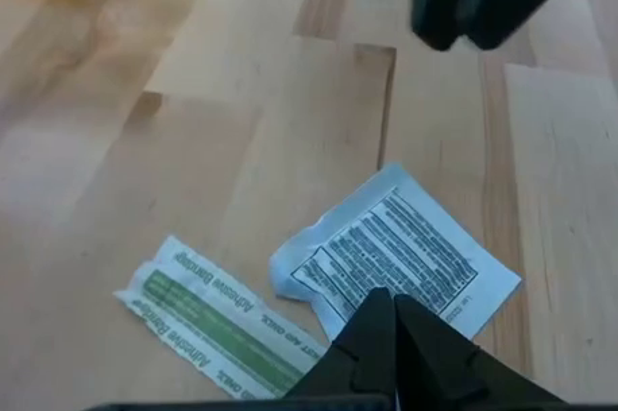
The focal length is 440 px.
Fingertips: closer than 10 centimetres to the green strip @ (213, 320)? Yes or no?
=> Yes.
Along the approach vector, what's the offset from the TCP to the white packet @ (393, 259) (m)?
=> 0.015
